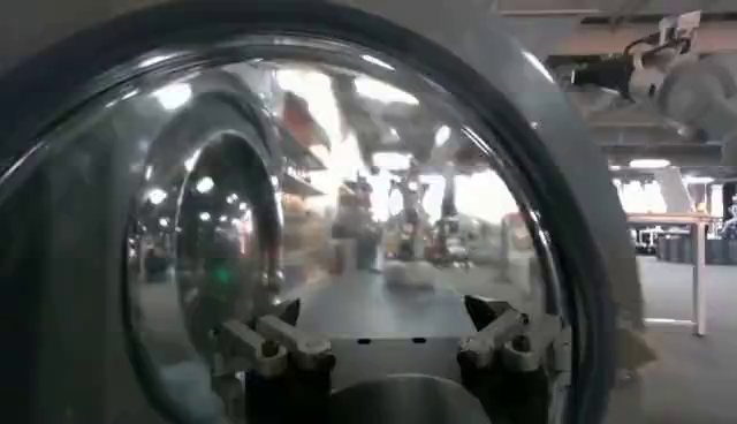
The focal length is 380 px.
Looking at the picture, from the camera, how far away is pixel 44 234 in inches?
13.98

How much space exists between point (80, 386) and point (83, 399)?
15 millimetres

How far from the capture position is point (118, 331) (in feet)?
1.38

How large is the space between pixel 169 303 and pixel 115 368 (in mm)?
98

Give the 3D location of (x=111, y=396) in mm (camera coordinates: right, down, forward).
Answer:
(-283, 197, 412)

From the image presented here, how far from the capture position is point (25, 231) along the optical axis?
13.47 inches

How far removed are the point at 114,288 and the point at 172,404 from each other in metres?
0.19

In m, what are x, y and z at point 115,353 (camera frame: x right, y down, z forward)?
(-0.282, 0.151, 0.418)

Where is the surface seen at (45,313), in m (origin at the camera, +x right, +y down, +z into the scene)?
(-0.307, 0.092, 0.357)

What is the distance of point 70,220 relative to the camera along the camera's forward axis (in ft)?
1.23

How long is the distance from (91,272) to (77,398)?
0.12 metres

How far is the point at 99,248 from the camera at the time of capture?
400mm

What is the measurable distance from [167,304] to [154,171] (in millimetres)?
174

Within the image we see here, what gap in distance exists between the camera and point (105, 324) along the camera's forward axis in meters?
0.41

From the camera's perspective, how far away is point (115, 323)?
0.42m

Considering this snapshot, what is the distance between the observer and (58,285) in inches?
14.38

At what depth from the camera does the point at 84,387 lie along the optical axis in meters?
0.39
